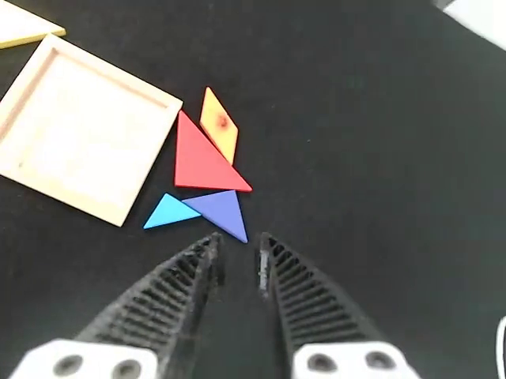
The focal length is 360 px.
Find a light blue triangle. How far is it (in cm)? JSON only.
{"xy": [170, 212], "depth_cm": 29.6}
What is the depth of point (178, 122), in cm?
31.2
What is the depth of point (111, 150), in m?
0.291
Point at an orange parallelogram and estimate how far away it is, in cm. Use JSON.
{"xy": [219, 123], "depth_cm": 32.0}
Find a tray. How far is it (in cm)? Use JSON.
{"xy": [83, 134], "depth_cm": 28.7}
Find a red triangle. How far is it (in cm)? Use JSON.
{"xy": [199, 158], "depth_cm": 31.1}
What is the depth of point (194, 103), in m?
0.319
